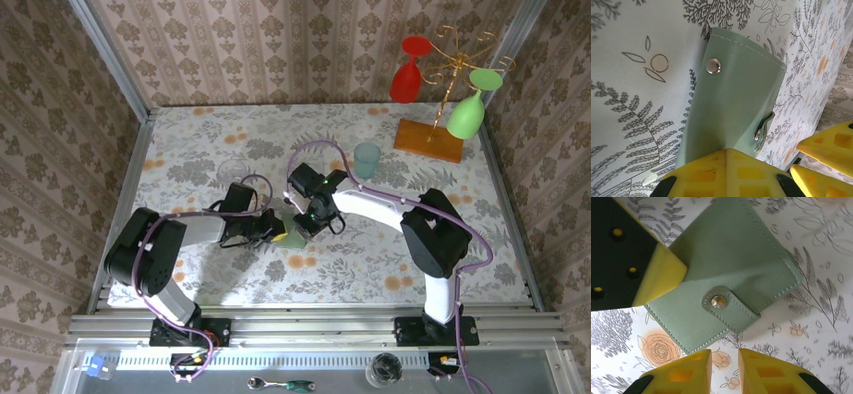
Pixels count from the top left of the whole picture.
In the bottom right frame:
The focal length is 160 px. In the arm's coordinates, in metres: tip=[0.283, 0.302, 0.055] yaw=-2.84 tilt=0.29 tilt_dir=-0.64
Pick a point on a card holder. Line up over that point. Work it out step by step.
Card holder: pixel (734, 271)
Where the gripper would land: (730, 337)
Offset right in the image: about 0.003 m
Offset up in the image: about 0.048 m
Image right, in the arm's axes = (cos(yaw), sin(yaw)) = (cos(-2.84), sin(-2.84)) = (-0.955, -0.297)
Image up, in the arm's axes = (-sin(yaw), cos(yaw)) = (0.297, -0.955)
Move = offset right * image right + offset up * image up = 0.003 * (-0.955, -0.297) + 0.048 * (0.297, -0.955) = (0.011, -0.047) m
New position = tip + move = (0.283, 0.302) + (0.011, -0.047) = (0.294, 0.255) m
Distance to move = sqrt(0.011^2 + (-0.047)^2) = 0.048 m
Lined up to begin with (within 0.02 m)? 0.048 >= 0.02, so no
